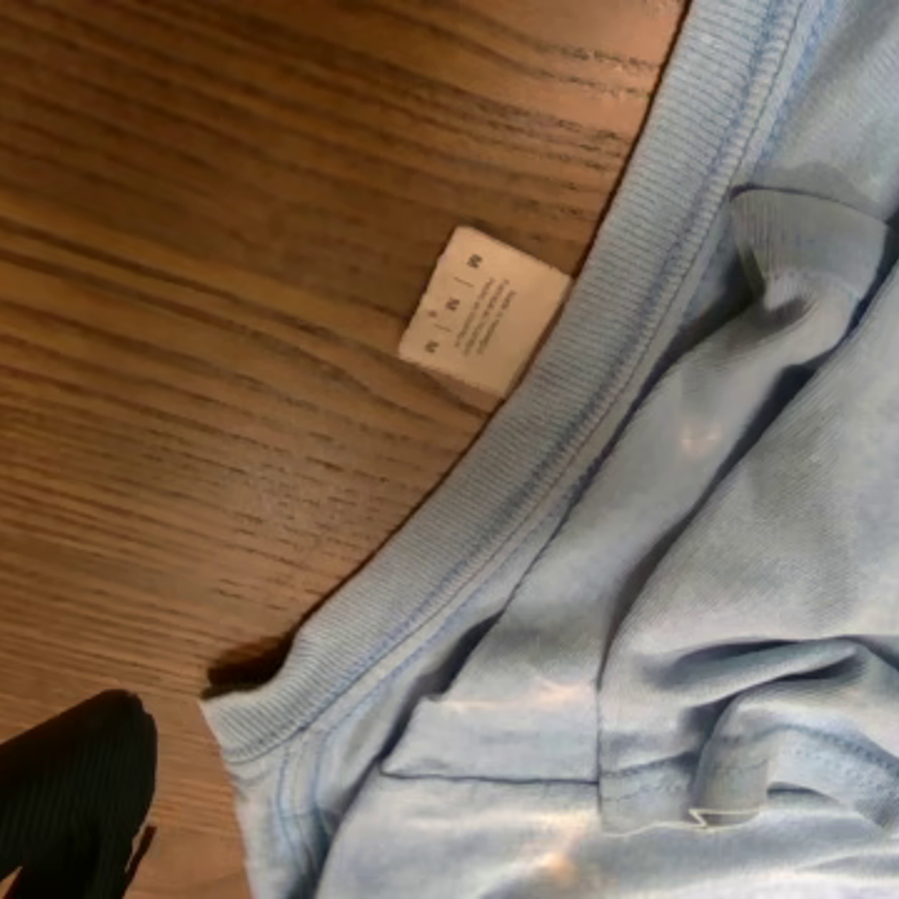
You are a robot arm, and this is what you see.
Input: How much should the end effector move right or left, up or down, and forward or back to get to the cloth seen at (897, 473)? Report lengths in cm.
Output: 6.5 cm right, 0.5 cm up and 5.8 cm forward in the gripper frame.
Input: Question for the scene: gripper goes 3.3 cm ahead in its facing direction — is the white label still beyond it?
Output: Yes
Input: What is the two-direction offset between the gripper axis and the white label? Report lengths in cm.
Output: About 0.8 cm left and 3.3 cm up.
